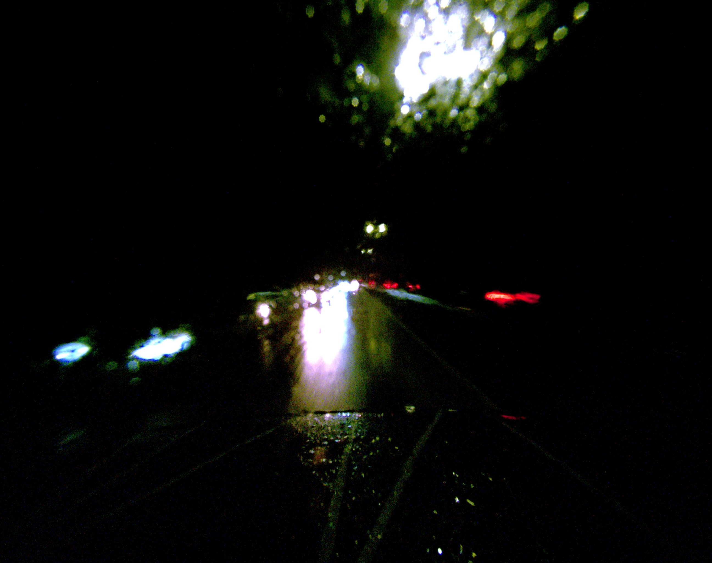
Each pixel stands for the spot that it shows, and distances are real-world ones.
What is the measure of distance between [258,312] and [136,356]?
11.9ft

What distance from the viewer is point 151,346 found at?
384 cm

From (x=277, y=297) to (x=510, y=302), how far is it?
87.6 ft

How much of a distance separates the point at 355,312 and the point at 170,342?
10026mm

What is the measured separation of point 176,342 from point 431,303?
28.3 feet

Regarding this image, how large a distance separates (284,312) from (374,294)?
15.6m

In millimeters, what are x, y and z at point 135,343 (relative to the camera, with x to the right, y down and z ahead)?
(-3475, 928, 3910)

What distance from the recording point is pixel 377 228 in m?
40.1

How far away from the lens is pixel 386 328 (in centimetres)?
885

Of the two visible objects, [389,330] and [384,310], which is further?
[384,310]

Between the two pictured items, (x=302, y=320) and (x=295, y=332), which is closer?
(x=295, y=332)

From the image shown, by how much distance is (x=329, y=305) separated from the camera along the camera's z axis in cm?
1814

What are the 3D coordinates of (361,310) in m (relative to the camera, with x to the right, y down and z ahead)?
(0.22, 1.49, 14.05)

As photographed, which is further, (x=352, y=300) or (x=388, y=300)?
(x=352, y=300)

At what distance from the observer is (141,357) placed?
3.64 meters

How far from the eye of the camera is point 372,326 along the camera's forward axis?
9309mm

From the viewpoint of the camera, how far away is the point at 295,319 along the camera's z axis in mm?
11901

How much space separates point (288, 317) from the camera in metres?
12.9

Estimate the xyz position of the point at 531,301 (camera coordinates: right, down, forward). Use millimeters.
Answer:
(6354, 611, 9096)

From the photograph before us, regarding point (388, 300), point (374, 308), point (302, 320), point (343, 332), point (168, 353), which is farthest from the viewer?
point (388, 300)

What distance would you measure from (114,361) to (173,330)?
95cm

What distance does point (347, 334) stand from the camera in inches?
315

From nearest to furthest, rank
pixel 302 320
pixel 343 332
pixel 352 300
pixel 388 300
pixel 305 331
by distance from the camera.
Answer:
pixel 343 332 < pixel 305 331 < pixel 302 320 < pixel 388 300 < pixel 352 300
